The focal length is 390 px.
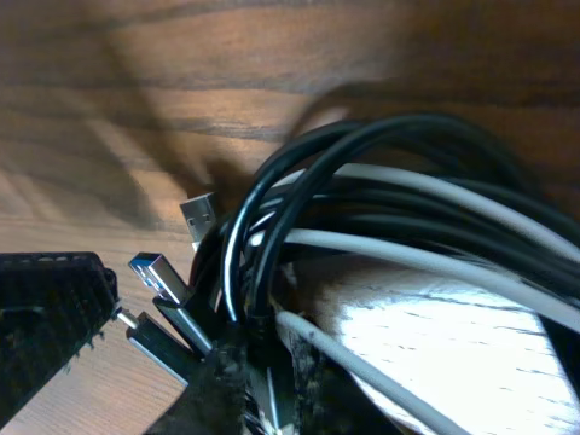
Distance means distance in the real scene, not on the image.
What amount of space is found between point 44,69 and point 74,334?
8.8 centimetres

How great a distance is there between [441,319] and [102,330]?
14.7cm

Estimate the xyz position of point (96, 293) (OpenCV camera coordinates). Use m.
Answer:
(-0.048, 0.019, 0.094)

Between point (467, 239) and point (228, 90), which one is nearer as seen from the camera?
point (467, 239)

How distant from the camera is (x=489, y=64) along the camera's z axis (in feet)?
0.237

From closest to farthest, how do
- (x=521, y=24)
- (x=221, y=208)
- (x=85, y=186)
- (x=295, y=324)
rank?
1. (x=521, y=24)
2. (x=295, y=324)
3. (x=221, y=208)
4. (x=85, y=186)

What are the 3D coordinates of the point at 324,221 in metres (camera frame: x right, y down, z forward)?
(0.007, 0.001, 0.087)

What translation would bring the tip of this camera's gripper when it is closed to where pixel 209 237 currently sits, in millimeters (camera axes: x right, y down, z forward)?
(-14, -29, 10)

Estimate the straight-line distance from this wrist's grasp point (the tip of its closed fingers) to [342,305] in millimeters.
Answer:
27

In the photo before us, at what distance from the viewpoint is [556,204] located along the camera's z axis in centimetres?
7.5

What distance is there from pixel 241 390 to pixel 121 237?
9.3 centimetres

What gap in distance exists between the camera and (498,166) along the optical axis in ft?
0.243

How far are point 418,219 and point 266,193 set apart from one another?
0.107 ft

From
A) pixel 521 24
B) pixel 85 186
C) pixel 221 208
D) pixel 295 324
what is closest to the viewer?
pixel 521 24

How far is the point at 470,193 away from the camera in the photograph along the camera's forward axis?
0.074 m

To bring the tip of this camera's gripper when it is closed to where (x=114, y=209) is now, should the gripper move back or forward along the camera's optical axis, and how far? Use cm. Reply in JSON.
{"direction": "forward", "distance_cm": 3.9}

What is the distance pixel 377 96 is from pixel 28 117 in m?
0.126

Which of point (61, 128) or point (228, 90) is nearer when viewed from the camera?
point (228, 90)

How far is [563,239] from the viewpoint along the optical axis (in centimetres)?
7.0

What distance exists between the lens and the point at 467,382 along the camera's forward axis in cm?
10.1

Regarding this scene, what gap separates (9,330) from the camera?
8.0cm

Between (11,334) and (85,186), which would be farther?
(85,186)

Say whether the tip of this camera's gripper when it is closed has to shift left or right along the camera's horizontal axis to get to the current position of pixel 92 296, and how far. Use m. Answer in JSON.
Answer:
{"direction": "left", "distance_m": 0.041}

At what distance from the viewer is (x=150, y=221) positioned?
128 mm

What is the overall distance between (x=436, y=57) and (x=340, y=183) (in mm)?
30

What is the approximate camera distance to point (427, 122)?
76 millimetres

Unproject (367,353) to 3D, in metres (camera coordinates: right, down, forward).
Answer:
(0.021, 0.038, 0.111)
